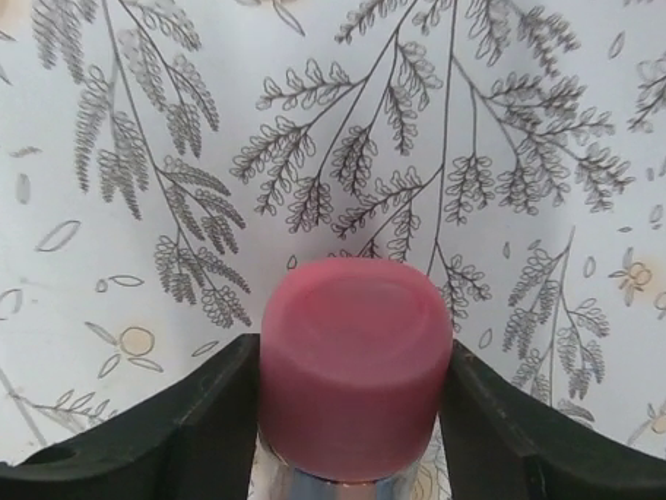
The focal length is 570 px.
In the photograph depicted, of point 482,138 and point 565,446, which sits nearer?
point 565,446

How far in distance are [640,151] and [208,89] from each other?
11.4 centimetres

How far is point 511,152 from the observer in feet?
0.489

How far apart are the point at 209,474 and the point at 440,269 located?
9.0cm

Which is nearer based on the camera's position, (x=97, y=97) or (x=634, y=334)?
(x=97, y=97)

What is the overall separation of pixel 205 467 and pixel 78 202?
81 mm

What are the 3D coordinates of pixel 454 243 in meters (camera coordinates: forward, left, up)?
(0.157, -0.034, 0.002)

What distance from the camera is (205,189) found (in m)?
0.144

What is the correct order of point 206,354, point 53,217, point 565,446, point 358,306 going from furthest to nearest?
1. point 206,354
2. point 53,217
3. point 358,306
4. point 565,446

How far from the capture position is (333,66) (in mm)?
136

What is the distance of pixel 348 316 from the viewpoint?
12.1 cm

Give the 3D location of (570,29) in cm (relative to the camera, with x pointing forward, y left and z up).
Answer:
(13.8, -5.7, 5.3)

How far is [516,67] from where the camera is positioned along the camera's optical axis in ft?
0.460

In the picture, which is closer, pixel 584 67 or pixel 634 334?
pixel 584 67

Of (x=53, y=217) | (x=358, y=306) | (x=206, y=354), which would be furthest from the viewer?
(x=206, y=354)

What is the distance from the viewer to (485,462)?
3.51 inches

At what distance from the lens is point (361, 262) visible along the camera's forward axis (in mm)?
136

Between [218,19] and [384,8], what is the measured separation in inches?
1.47

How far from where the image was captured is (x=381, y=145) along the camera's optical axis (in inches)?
5.69

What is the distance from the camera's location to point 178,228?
0.147 metres

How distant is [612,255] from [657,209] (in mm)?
18

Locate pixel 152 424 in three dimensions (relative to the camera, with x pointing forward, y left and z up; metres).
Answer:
(0.088, 0.028, -0.027)
